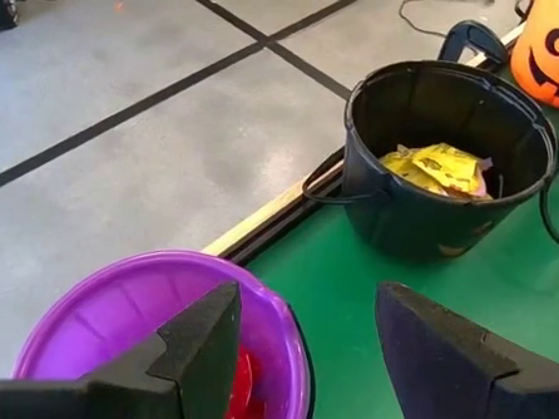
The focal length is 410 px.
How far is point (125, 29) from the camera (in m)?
2.187
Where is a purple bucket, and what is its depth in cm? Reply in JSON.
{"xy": [120, 302], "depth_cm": 27.9}
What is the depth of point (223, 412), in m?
0.087
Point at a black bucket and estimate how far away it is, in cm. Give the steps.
Location: (421, 104)
Opposite edges: (411, 258), (472, 68)
Size in the image = sqrt((472 - 411)**2 + (258 - 68)**2) = 200 px
Actual size ~ 19.2 cm
Distance = focal length * actual size / size in the image = 410 * 19.2 / 200 = 39.4 cm
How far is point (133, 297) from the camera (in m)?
0.284
